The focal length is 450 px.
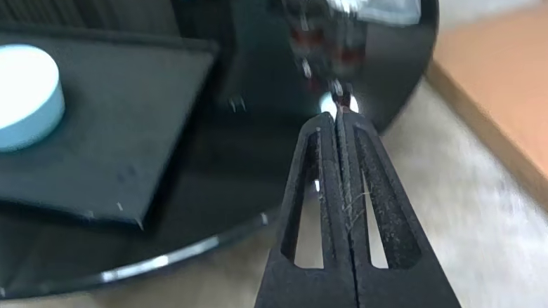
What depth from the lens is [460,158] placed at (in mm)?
995

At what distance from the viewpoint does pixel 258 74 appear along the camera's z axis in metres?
0.531

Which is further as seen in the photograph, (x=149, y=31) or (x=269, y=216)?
(x=149, y=31)

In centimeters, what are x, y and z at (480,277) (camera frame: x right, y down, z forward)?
(38.1, 22.9, 82.3)

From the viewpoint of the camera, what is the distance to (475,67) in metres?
1.059

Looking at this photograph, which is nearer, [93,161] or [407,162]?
[93,161]

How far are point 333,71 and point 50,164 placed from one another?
0.313 m

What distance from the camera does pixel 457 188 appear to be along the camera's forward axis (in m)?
0.950

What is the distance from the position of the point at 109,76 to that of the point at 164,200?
183 mm

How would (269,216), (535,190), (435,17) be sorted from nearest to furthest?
(269,216), (435,17), (535,190)

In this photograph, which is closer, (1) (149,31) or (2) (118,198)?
(2) (118,198)

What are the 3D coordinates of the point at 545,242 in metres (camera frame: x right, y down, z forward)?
(0.530, 0.173, 0.861)

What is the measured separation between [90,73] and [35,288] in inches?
9.82

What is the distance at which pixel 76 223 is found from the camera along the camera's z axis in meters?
0.424

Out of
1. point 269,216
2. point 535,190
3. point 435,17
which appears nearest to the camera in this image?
point 269,216

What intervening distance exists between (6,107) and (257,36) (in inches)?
11.58

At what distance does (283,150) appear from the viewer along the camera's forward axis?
45.8cm

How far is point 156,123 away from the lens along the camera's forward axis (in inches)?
19.07

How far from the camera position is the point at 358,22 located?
0.580 m

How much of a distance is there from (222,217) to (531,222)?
29.27 inches

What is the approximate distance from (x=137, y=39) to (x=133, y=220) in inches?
9.80

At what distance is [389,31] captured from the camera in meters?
0.565

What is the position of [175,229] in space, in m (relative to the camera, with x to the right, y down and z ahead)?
(-0.087, 0.067, 0.415)
